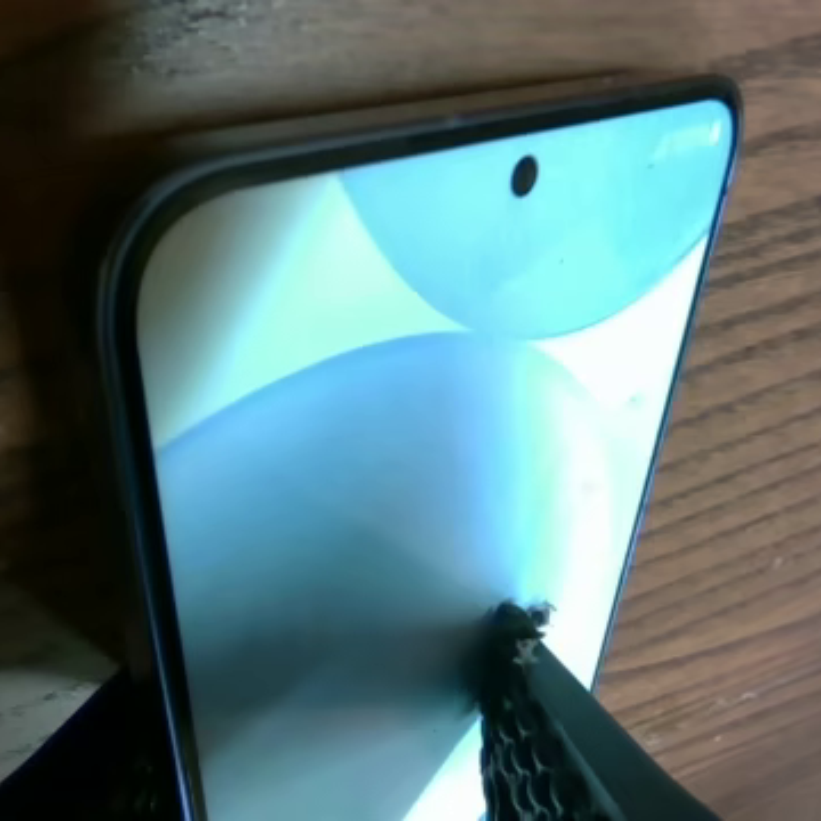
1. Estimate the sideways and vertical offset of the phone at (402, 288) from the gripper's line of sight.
right: 0.4 inches; up: 2.1 inches
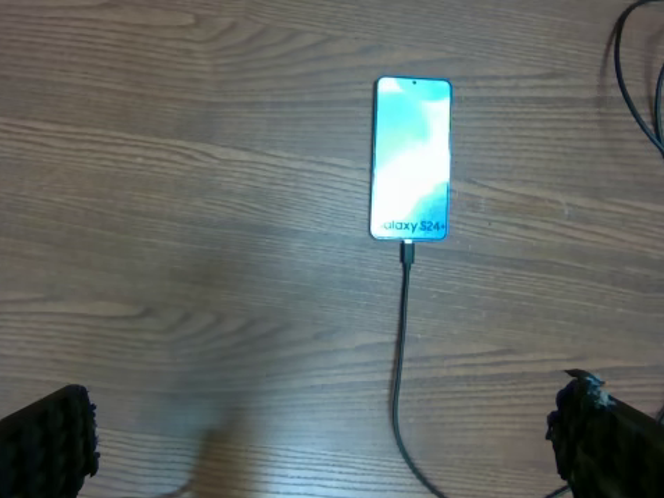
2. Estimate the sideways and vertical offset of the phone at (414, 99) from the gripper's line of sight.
right: 3.9 inches; up: 0.5 inches
